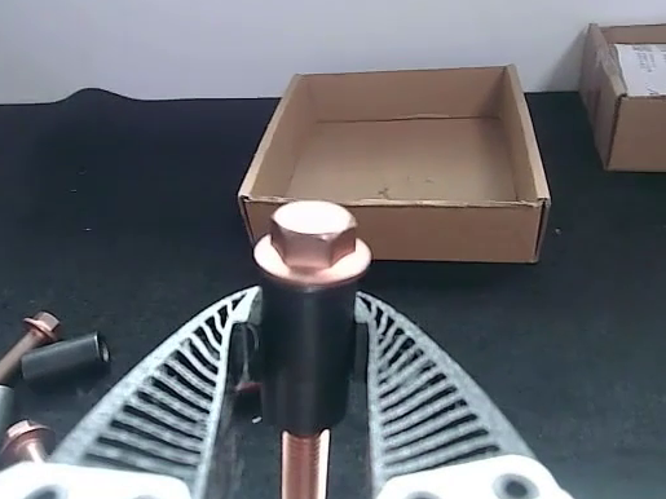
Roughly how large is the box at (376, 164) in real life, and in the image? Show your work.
Physical size: about 14.9 cm
Edge pixels: (251, 164), (541, 164)
Size in pixels = 541 - 251 = 290 px
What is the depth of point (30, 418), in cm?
26.6
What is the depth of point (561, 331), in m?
0.263
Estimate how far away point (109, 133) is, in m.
0.478
